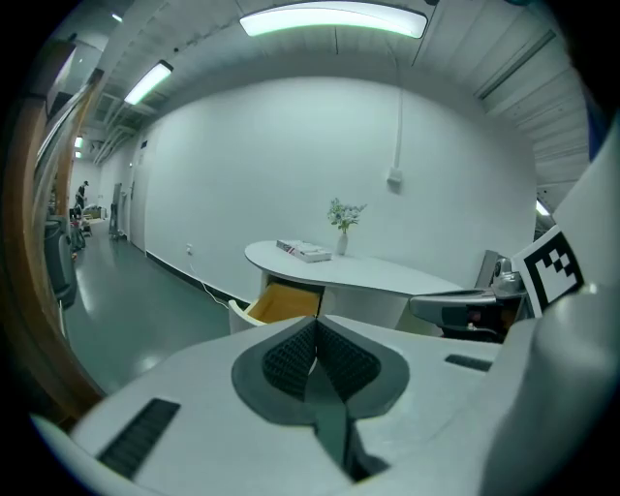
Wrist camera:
Which is farther from the spot the photo was taken from, point column 369, row 301 or point column 275, row 313? Reply in plain English.
Point column 369, row 301 is deeper.
What's the z-distance of point column 246, row 158 from the camera (cm)? Reply in plain English.
Somewhere near 103.2 centimetres.
Find the depth of point column 349, row 281. Report lengths in cm. Reply in plain English.
Looks like 48.2 centimetres.
which of point column 298, row 227 and point column 223, row 294 does the camera see from farther away
Reply in plain English.
Point column 223, row 294 is further away.
